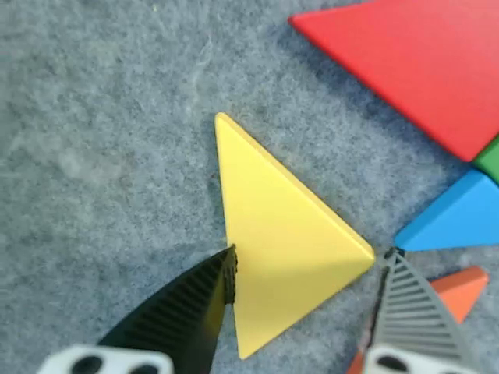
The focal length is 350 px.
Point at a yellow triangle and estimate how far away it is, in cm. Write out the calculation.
Location: (299, 253)
Opposite edges: (227, 236), (346, 224)
Size in pixels = sqrt((346 - 227)^2 + (236 - 224)^2) = 120 px
Physical size: about 4.0 cm
Depth = focal length * physical size / size in pixels = 350 * 4.0 / 120 = 11.7 cm
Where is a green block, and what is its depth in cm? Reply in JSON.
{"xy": [487, 160], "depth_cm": 10.7}
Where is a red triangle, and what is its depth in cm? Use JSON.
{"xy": [426, 54], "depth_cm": 9.4}
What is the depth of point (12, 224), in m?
0.125
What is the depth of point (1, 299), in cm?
13.8
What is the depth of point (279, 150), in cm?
11.4
